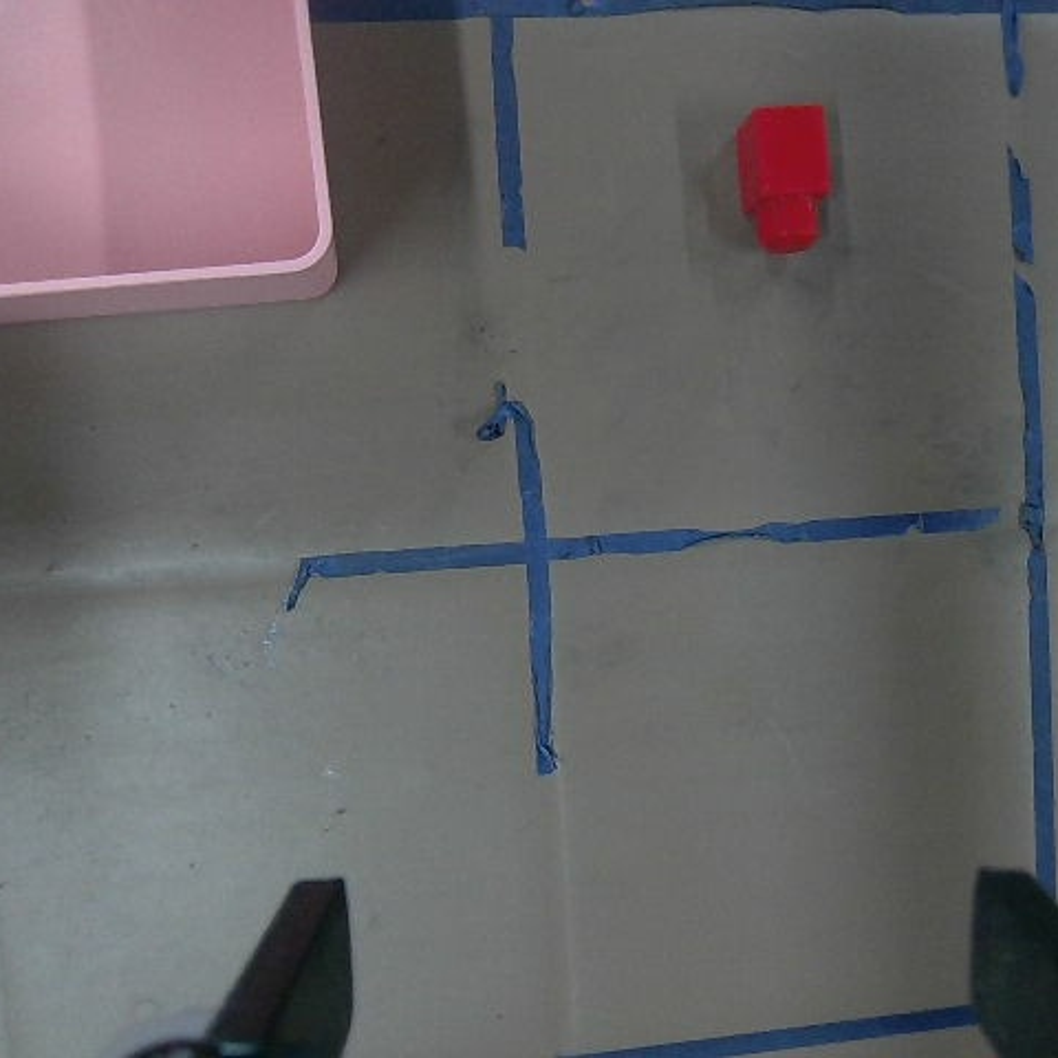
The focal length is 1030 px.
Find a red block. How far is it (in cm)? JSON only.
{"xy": [783, 179], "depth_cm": 43.2}
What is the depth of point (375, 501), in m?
0.452
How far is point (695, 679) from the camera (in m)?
0.473
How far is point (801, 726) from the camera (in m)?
0.480
